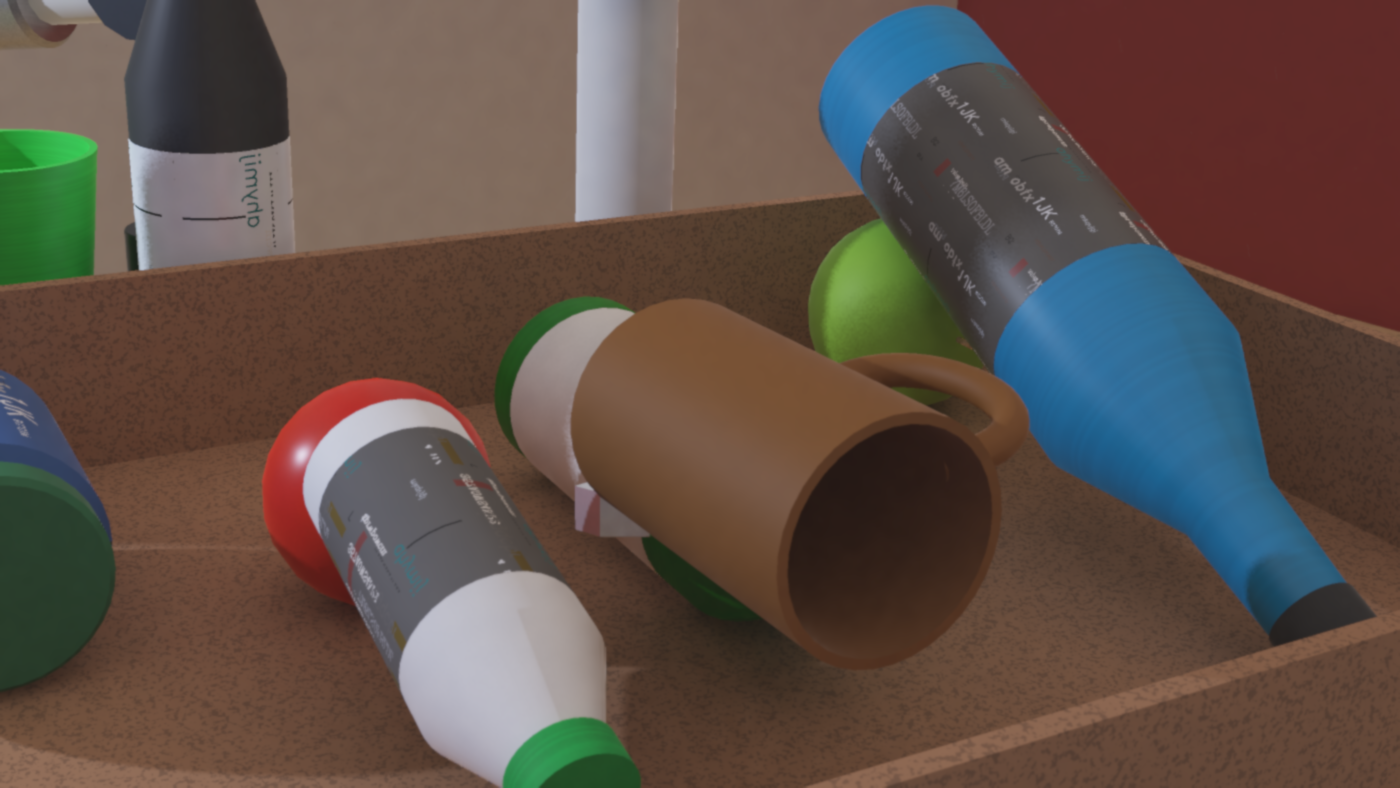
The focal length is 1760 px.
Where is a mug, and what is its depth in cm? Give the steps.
Position in the image: (756, 445)
Edge pixels: (747, 606), (818, 353)
Size in the image = sqrt((818 - 747)^2 + (606 - 353)^2) = 263 px
True size ≈ 6.8 cm
Distance from the camera = focal length * true size / size in the image = 1760 * 6.8 / 263 = 45.5 cm
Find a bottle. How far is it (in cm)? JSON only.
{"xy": [1074, 303], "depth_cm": 58.6}
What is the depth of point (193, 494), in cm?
64.0
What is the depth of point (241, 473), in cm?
65.9
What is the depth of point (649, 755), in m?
0.49
